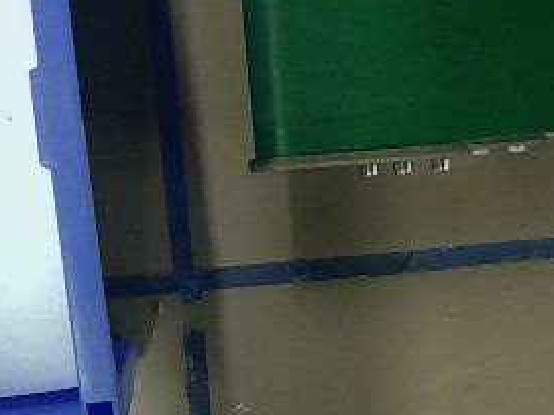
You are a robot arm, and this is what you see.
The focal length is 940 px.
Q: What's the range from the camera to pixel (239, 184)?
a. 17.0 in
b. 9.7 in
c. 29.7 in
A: a. 17.0 in
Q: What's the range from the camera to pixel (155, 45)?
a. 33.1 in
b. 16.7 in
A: b. 16.7 in
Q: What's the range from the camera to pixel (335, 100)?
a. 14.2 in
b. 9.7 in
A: a. 14.2 in
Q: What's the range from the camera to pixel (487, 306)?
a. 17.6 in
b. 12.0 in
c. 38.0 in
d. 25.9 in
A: a. 17.6 in
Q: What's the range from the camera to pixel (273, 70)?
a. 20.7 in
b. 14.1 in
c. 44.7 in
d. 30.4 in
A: b. 14.1 in
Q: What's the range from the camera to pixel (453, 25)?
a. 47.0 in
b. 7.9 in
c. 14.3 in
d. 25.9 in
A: c. 14.3 in
